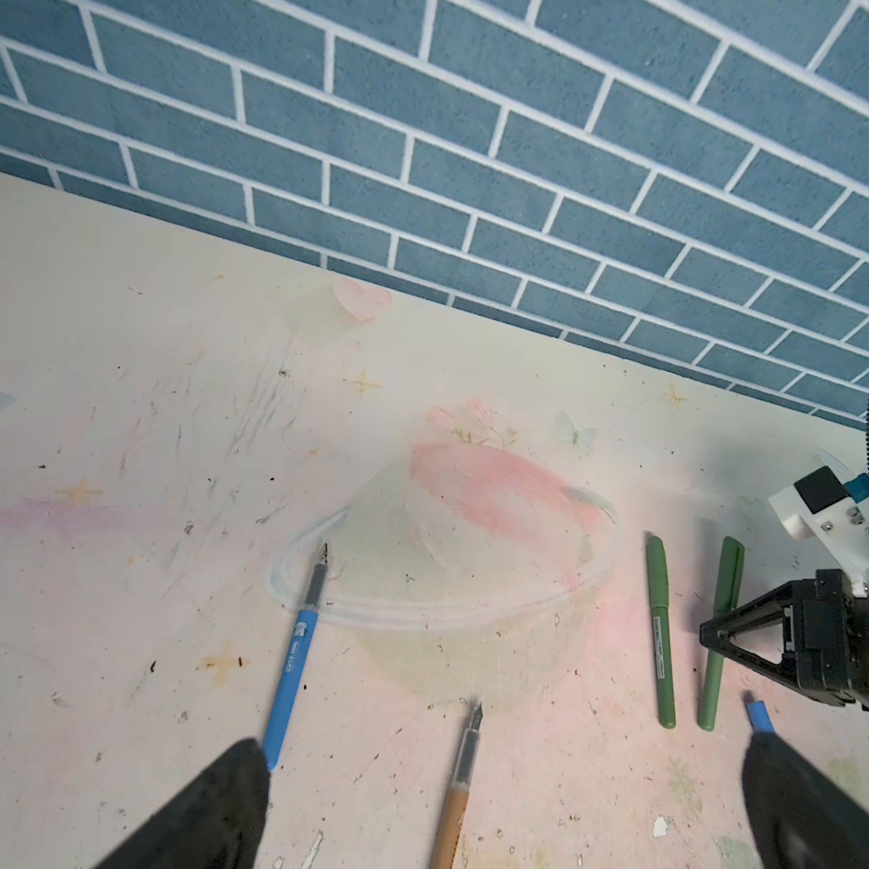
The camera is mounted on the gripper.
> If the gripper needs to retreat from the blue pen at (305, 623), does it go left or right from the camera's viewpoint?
right
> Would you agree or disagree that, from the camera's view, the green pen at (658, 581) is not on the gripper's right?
disagree
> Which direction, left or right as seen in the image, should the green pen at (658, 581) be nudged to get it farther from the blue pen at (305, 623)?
right
